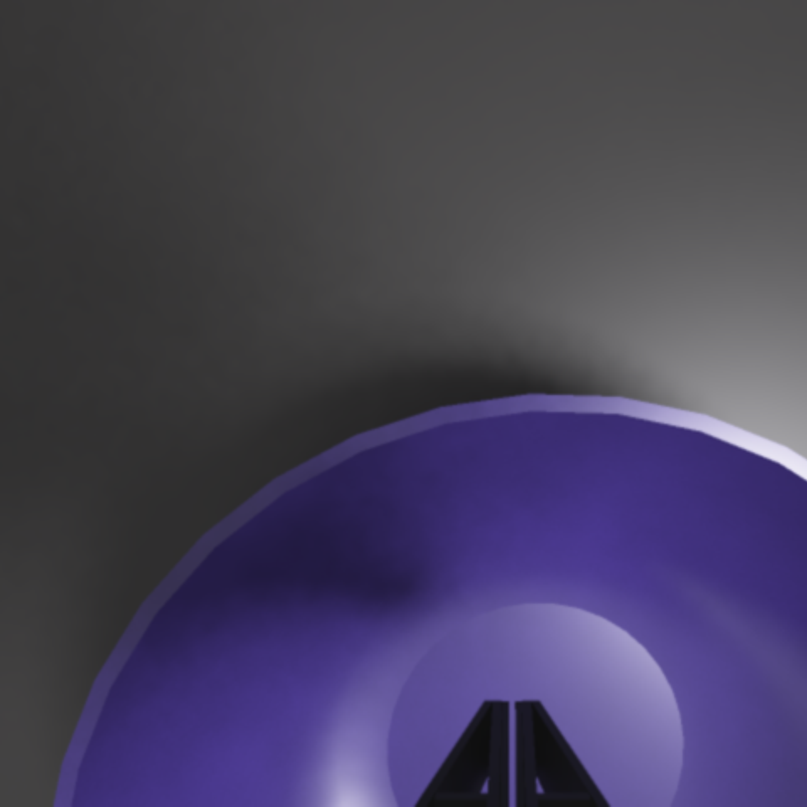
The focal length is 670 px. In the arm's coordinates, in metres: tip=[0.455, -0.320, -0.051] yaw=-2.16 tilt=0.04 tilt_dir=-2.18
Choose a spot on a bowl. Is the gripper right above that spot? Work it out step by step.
Bowl: pixel (565, 596)
Spot straight below the gripper: (503, 634)
Error right in the picture ≈ 0.016 m
Error up in the picture ≈ 0.011 m
Picture right, in the arm's axes = (cos(yaw), sin(yaw)) = (cos(-2.16), sin(-2.16)) = (-0.556, -0.831)
Picture up, in the arm's axes = (-sin(yaw), cos(yaw)) = (0.831, -0.556)
Move = error right × picture right + error up × picture up = 0.016 × (-0.556, -0.831) + 0.011 × (0.831, -0.556) = (0.000, -0.019) m
New position = tip + move = (0.455, -0.320) + (0.000, -0.019) = (0.455, -0.339) m
Distance to move = √(0.000² + (-0.019)²) = 0.019 m
Lined up (within 0.02 m)? 0.019 < 0.02, so yes
